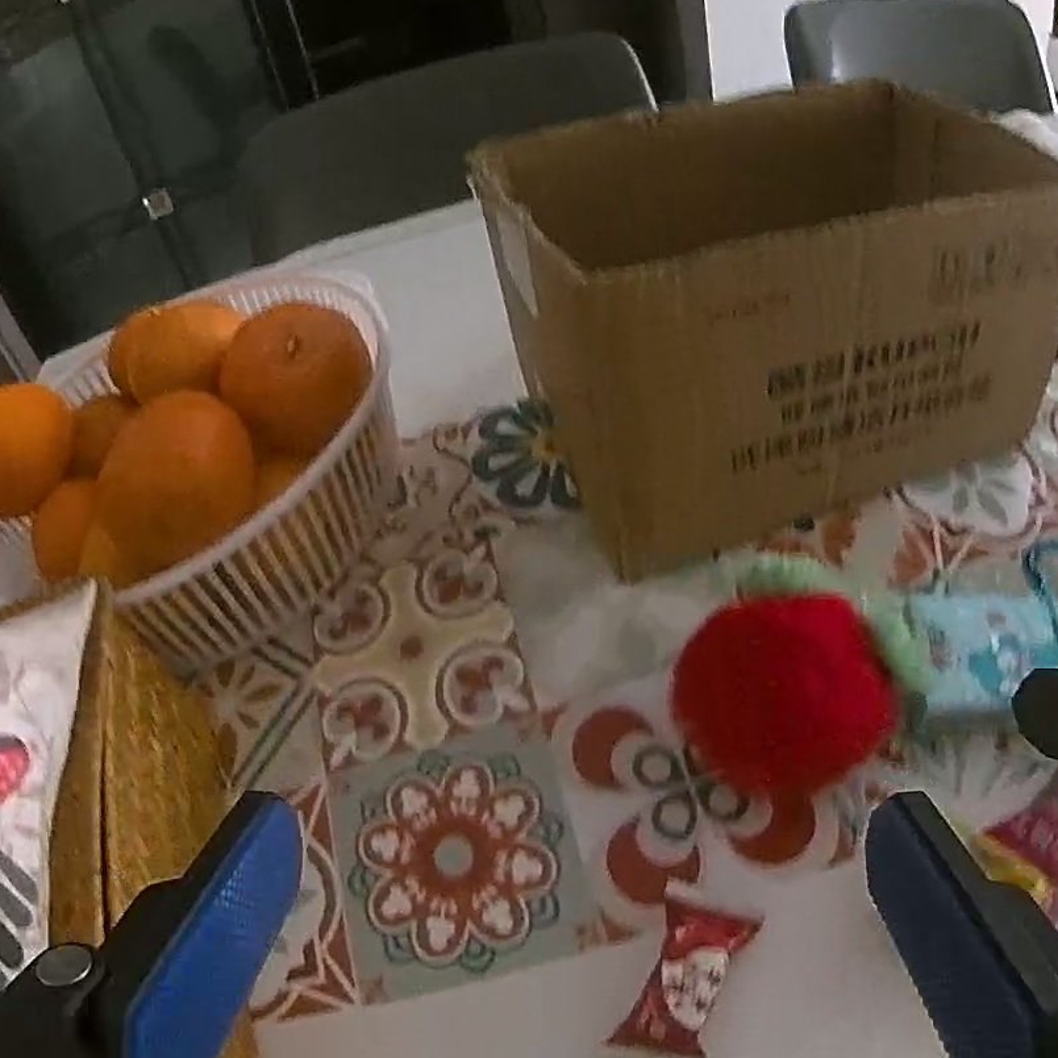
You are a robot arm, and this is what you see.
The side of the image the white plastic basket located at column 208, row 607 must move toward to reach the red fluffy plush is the right.
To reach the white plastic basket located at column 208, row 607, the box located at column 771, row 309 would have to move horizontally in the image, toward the left.
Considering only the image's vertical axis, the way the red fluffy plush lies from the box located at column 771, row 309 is down.
